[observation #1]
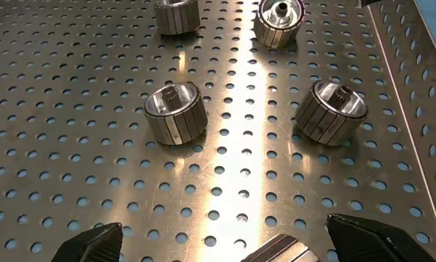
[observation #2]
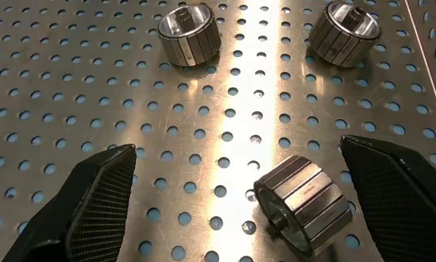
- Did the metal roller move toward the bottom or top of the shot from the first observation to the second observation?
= top
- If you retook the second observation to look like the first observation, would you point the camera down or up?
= up
